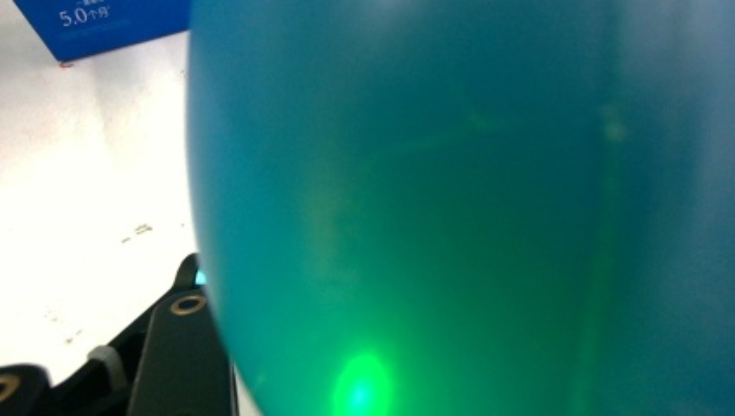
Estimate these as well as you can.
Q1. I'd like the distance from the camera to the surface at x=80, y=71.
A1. about 285 mm

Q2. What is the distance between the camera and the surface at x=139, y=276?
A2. about 186 mm

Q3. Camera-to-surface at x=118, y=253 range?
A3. about 193 mm

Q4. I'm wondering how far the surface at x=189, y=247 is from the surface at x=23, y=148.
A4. about 144 mm

